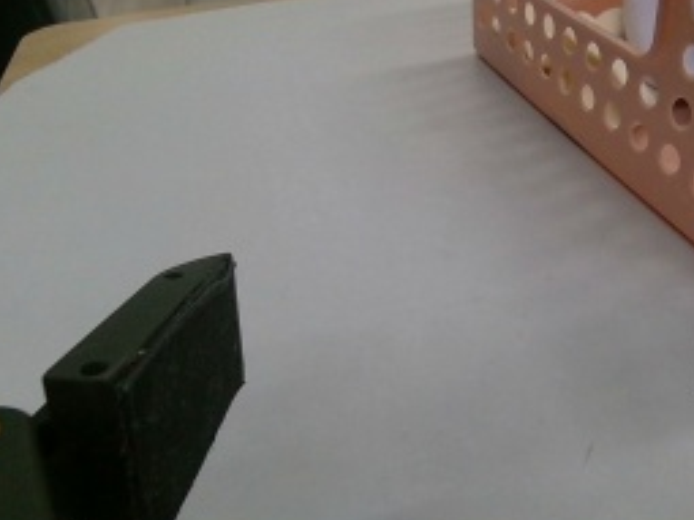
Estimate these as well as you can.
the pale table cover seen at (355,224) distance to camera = 9 in.
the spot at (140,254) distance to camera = 9 in.
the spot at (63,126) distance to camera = 12 in.
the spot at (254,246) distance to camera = 9 in.
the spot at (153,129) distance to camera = 11 in.
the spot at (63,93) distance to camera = 13 in.
